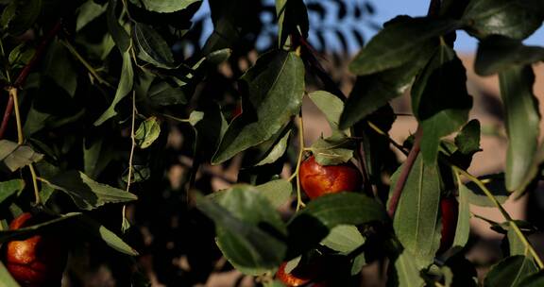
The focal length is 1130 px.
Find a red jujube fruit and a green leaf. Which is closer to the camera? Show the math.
Red jujube fruit: pixel (328, 177), depth ≈ 46.2 cm
Green leaf: pixel (519, 125), depth ≈ 36.8 cm
Comparison: 36.8 < 46.2
Answer: green leaf
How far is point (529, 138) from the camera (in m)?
0.37
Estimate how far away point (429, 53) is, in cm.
38.9
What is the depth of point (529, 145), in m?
0.36
